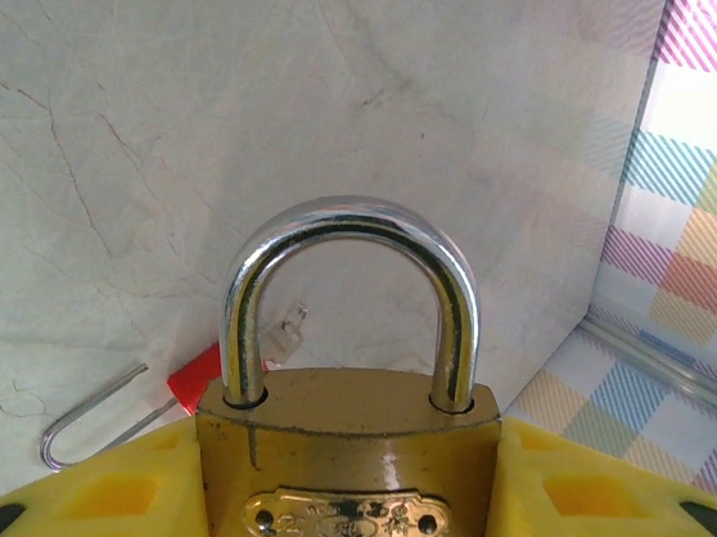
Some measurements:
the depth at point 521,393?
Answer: 89.5 cm from the camera.
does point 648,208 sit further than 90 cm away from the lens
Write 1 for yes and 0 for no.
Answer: 0
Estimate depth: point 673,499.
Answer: Approximately 6.5 cm.
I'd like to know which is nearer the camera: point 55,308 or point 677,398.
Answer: point 55,308
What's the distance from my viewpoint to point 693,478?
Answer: I'd estimate 76.7 cm.
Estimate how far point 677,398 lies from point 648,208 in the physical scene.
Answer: They're about 36.7 cm apart.
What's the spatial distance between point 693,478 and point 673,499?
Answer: They're about 88.8 cm apart.
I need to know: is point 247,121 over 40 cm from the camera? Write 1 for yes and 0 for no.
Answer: 0
